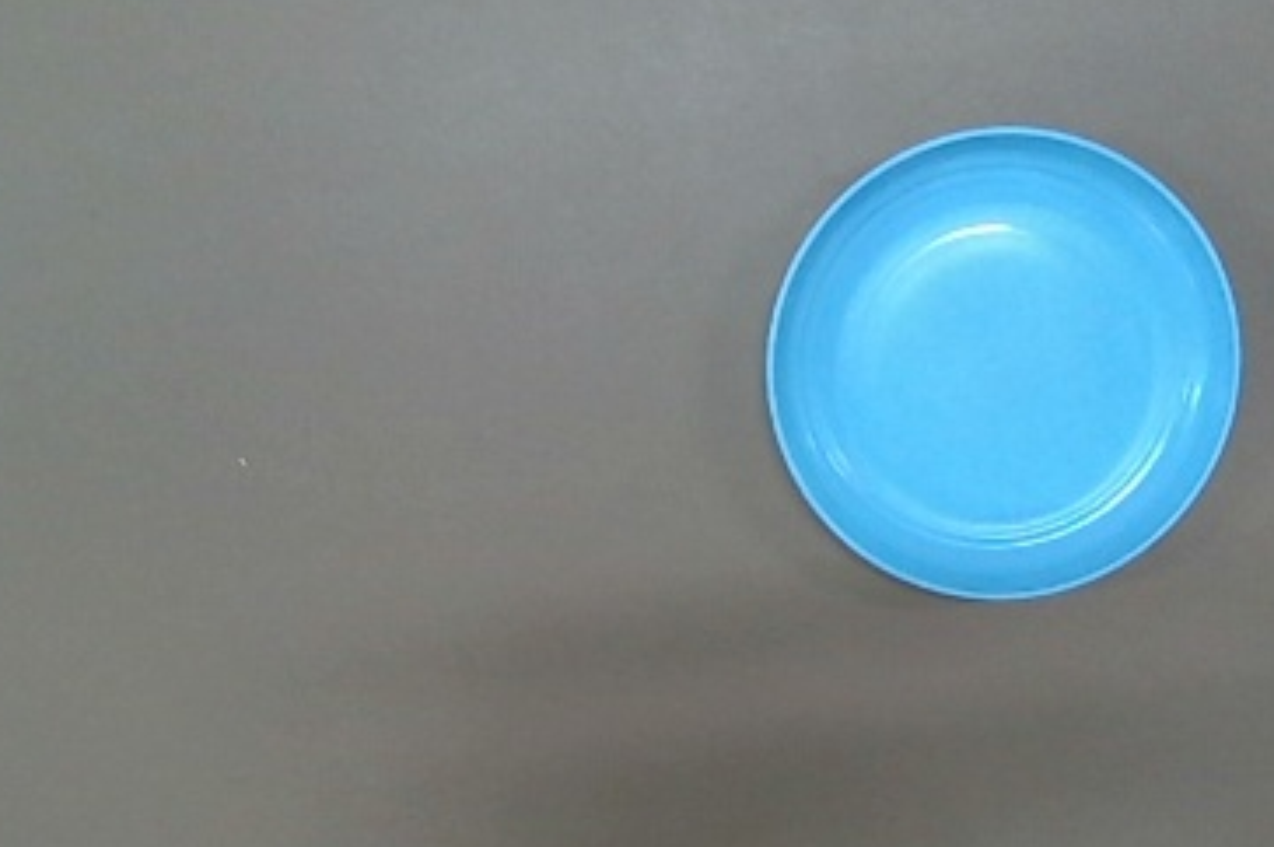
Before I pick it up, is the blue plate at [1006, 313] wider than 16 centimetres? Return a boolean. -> true
